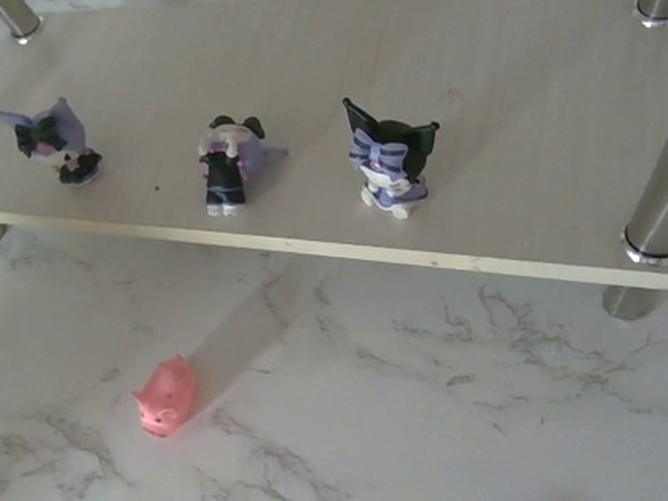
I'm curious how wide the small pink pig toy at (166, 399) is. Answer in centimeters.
4.2

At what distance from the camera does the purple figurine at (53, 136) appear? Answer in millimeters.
374

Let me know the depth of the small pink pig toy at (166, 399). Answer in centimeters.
37.8

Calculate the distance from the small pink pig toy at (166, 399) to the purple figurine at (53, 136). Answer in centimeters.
17.2

